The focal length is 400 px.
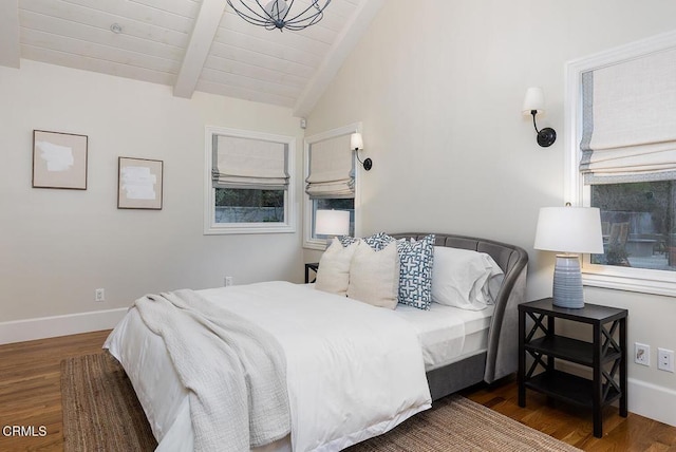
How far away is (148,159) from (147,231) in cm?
74

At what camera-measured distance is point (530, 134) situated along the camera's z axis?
290cm

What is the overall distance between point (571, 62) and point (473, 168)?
97cm

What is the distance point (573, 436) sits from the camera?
6.94 ft

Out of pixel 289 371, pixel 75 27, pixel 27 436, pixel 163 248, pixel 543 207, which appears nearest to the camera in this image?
pixel 289 371

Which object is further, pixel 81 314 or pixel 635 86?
pixel 81 314

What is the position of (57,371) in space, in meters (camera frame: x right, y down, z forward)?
(-2.04, 1.06, 2.94)

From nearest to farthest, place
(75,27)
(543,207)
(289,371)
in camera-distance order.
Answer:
(289,371) → (543,207) → (75,27)

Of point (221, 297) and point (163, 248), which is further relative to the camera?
point (163, 248)

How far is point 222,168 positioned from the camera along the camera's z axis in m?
4.64

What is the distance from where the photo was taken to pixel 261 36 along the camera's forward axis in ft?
13.2

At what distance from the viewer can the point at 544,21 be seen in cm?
281

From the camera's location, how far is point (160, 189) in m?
4.23

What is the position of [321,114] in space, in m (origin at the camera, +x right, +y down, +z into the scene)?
(-0.20, -1.36, 4.93)

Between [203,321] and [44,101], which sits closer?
[203,321]

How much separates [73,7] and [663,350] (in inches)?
190

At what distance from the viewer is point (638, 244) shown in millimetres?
2467

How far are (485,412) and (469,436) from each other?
0.31m

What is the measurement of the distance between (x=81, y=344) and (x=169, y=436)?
2.65m

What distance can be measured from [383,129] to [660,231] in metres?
2.42

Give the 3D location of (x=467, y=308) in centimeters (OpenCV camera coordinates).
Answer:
(85, 55, 266)

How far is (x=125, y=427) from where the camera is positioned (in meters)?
2.16

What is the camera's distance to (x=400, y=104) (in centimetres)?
386
